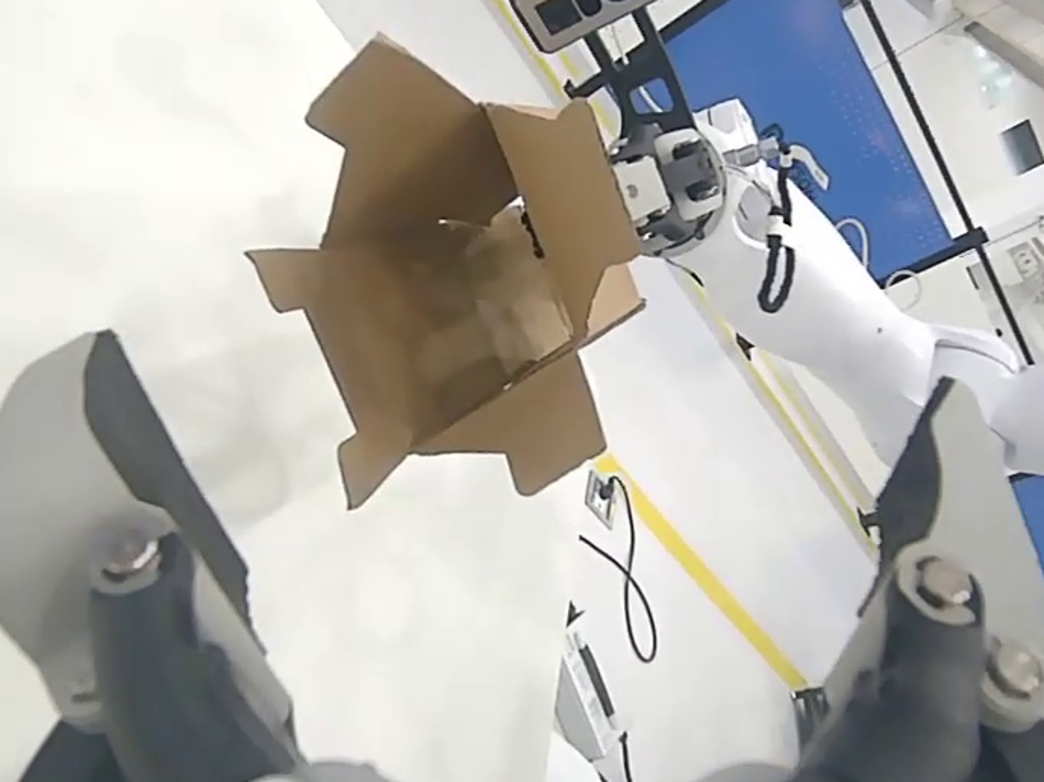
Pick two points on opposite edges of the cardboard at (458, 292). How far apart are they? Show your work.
Real span ≈ 14.0 cm
Opposite edges: (371, 41), (527, 492)
Apparent span = √((527 - 371)² + (492 - 41)²) = 477 px
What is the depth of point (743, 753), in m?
1.964
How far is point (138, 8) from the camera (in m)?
0.429
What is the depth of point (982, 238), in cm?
314.2
